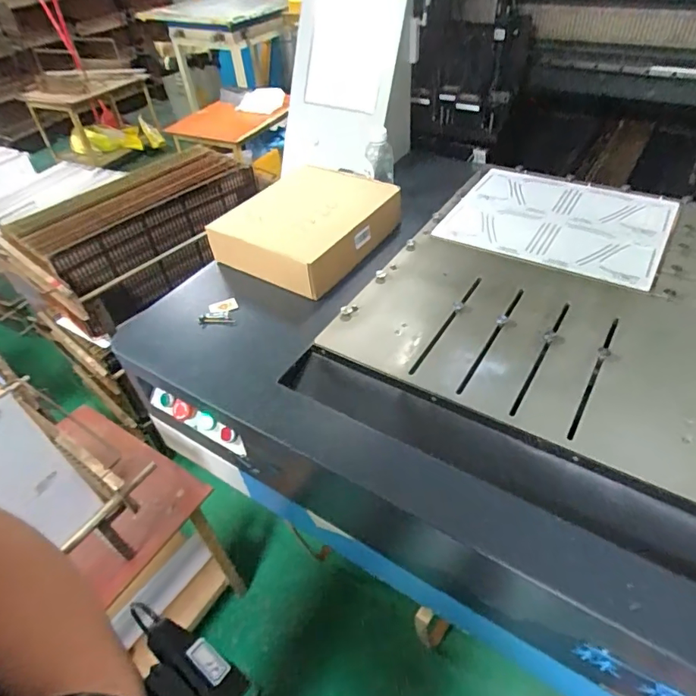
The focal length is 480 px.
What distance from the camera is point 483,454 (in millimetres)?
665

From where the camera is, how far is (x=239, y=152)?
2673 mm

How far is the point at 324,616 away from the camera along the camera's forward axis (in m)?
1.28

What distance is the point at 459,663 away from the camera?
1187mm

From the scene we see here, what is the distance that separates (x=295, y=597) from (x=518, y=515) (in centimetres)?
94.0

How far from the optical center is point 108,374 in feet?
4.25

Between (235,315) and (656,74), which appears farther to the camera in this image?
(656,74)

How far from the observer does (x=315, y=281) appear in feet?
2.96

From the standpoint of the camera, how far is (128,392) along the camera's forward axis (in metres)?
1.35

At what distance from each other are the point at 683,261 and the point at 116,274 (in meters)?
1.26

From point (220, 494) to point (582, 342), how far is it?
1109 mm

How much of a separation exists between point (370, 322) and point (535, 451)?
34.0 centimetres

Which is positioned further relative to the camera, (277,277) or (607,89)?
(607,89)

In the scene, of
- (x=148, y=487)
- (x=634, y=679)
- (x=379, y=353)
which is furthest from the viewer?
(x=148, y=487)

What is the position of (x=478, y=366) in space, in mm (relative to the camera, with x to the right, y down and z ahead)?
(198, 28, 735)

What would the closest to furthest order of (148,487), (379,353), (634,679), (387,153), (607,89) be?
(634,679), (379,353), (148,487), (387,153), (607,89)

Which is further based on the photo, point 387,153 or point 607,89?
point 607,89

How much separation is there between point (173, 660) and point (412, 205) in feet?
3.27

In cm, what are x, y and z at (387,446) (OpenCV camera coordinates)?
(5.5, 13.9, 68.3)

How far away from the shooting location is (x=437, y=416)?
70.7 cm

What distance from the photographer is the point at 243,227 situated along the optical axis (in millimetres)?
950

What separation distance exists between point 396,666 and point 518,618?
0.73 meters

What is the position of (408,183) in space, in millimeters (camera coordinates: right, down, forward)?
(147, -400, 1180)
